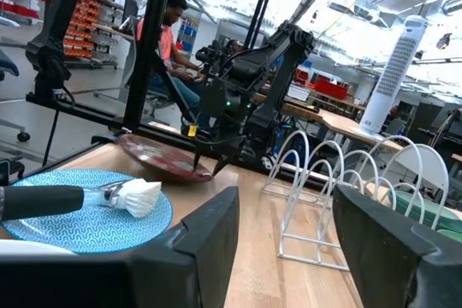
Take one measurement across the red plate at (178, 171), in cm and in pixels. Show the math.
Actual span ≈ 21.6 cm
Edge pixels: (122, 148), (211, 177)
Span in pixels = √((211 − 122)² + (177 − 148)²) = 94 px
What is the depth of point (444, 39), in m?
4.662
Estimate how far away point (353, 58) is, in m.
4.966
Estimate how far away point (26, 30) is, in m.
3.193
